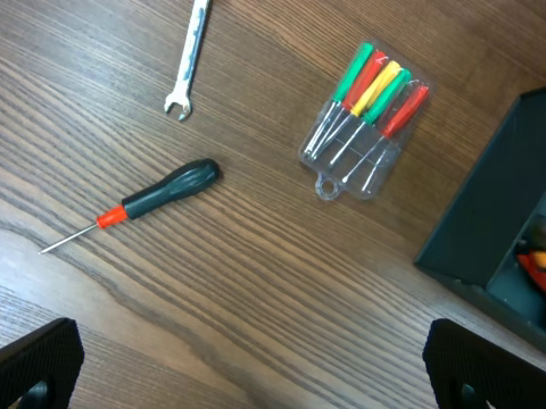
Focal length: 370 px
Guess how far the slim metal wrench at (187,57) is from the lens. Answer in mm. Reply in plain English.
The slim metal wrench at (187,57) sits about 279mm away.
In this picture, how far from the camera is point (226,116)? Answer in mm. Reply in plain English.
Estimated at 290mm.
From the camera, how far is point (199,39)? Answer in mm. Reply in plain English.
I'd say 279mm.
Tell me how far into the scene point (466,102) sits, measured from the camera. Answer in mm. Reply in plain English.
I'd estimate 325mm.
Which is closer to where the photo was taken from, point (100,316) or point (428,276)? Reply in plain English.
The closer one is point (100,316).
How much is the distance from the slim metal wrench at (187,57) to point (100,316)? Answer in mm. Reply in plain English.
approx 212mm
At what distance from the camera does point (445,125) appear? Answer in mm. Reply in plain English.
Maybe 323mm.
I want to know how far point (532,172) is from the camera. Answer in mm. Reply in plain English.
Depth: 274mm.
